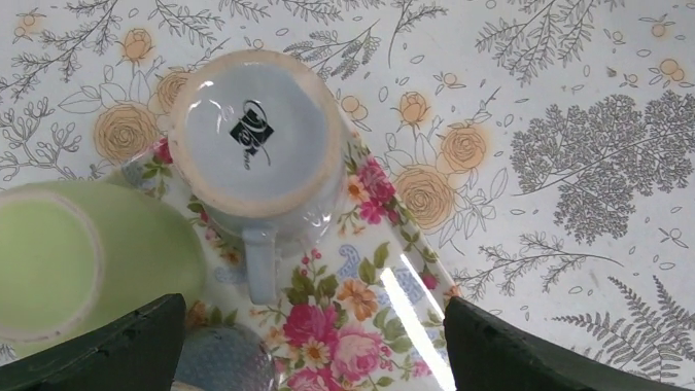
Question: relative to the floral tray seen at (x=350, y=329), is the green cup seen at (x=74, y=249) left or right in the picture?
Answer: left

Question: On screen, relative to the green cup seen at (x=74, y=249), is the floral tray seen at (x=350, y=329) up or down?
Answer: down

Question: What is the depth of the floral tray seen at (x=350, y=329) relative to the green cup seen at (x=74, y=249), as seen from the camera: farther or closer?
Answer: farther

